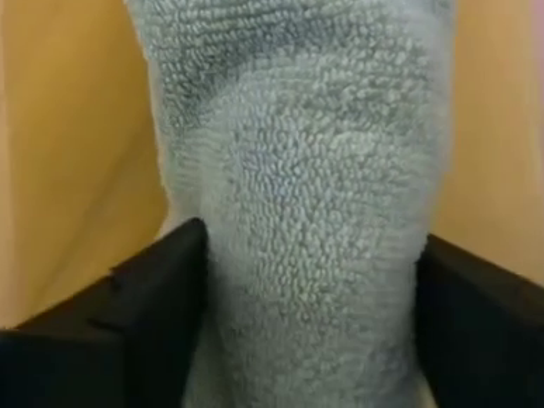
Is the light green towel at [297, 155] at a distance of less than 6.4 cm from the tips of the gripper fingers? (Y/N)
Y.
